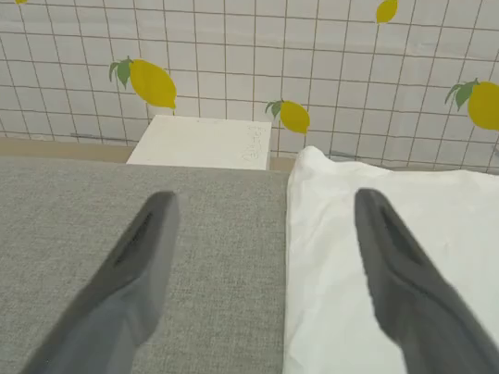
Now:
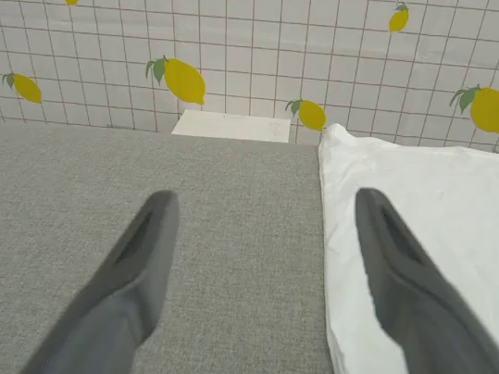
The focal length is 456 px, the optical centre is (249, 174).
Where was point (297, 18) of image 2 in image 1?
[273, 10]
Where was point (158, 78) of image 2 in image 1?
[124, 81]
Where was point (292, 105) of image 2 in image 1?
[272, 107]
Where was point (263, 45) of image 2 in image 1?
[237, 42]
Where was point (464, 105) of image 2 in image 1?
[461, 102]
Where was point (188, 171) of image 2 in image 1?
[118, 223]
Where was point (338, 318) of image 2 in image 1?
out of view
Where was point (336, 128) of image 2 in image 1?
[311, 154]
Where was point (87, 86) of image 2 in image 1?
[46, 92]
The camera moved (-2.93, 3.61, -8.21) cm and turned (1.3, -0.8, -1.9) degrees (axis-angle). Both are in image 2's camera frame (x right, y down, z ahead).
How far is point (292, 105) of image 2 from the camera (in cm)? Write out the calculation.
Match in image 1: (272, 107)
Lens distortion: small
Corrected for the turn = (272, 107) rotated by (-1.3, 0.8, 1.9) degrees = (280, 118)
Disparity in y = 118 - 105 = 13 px
Pixels from centre = 118 - 174 = -56 px
Depth = (focal length * move down - pixels from centre * move ahead) / disparity = (456 * 3.61 - (-56) * (-8.21)) / 13 = (1646.16 - 459.76) / 13 = 1186.4 / 13 = 91.3 cm
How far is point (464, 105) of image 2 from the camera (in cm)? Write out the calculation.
Match in image 1: (461, 102)
Lens distortion: small
Corrected for the turn = (461, 102) rotated by (-1.3, 0.8, 1.9) degrees = (470, 119)
Disparity in y = 119 - 105 = 14 px
Pixels from centre = 119 - 174 = -55 px
Depth = (focal length * move down - pixels from centre * move ahead) / disparity = (456 * 3.61 - (-55) * (-8.21)) / 14 = (1646.16 - 451.55) / 14 = 1194.61 / 14 = 85.3 cm
